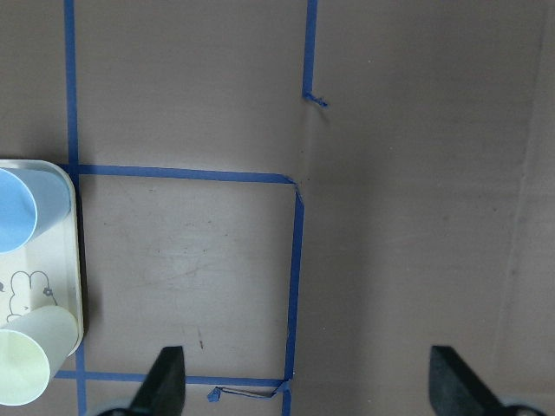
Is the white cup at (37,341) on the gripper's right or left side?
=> left
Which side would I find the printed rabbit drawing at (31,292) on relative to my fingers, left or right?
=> left
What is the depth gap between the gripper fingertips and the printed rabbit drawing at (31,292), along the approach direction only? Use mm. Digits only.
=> 281
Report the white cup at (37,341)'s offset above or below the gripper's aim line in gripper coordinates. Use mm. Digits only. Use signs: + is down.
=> 89
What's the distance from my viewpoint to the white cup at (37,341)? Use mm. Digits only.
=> 372
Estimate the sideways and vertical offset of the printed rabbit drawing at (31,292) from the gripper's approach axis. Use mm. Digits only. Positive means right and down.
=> -292, 68
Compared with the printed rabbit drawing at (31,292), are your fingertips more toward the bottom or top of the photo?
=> bottom
